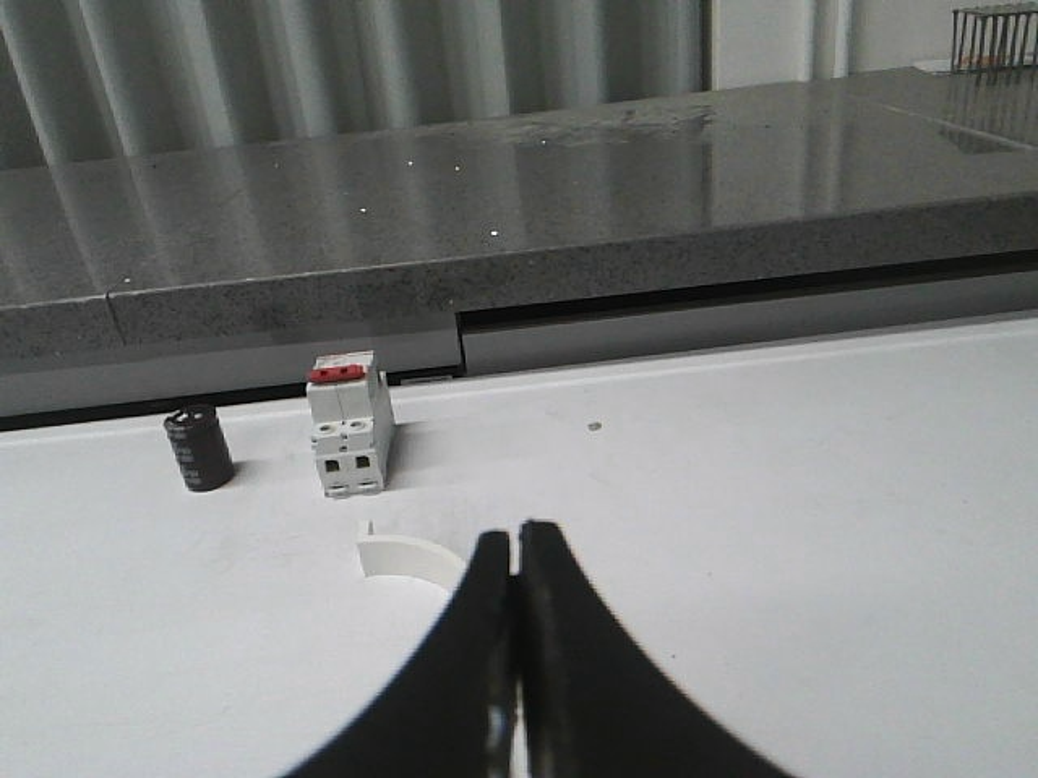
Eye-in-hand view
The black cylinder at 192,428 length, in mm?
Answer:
53 mm.
